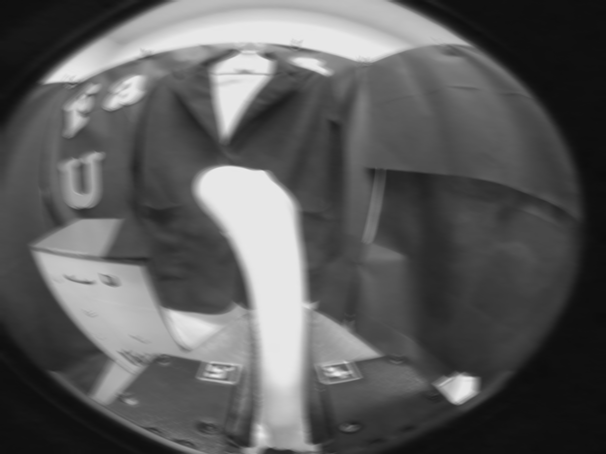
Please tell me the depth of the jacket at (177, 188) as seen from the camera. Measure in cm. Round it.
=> 29 cm
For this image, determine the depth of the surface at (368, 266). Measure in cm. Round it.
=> 97 cm
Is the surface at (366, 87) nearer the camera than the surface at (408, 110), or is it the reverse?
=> the surface at (408, 110)
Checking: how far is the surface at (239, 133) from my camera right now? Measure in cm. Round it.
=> 31 cm
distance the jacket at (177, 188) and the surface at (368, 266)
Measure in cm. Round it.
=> 92 cm
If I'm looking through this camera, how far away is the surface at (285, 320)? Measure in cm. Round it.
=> 11 cm
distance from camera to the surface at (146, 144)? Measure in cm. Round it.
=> 26 cm
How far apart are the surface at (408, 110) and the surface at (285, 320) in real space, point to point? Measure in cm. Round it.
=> 87 cm
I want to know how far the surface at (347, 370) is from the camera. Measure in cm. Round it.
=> 6 cm
